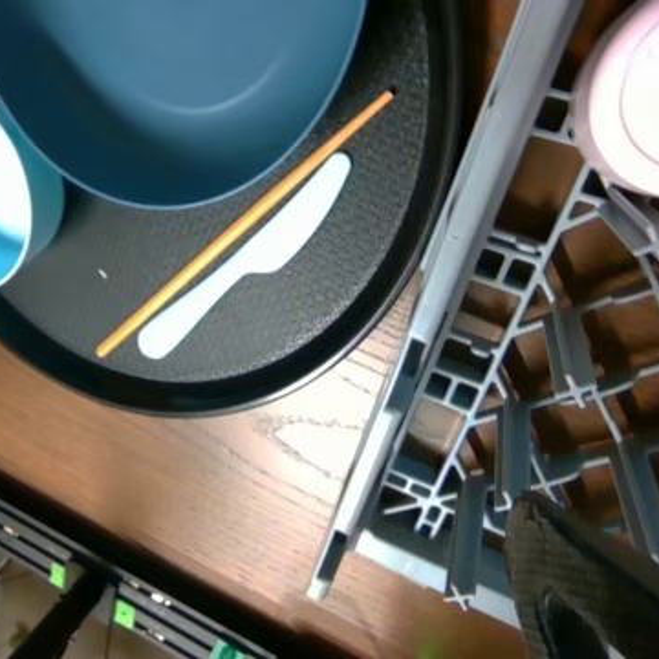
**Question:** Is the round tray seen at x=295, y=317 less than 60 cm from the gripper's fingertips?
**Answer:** yes

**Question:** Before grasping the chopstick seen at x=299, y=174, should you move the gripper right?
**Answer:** yes

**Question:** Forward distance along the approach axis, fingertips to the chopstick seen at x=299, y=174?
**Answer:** About 23.2 cm.

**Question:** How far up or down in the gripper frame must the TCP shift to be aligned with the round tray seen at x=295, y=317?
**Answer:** Down 6.2 cm.

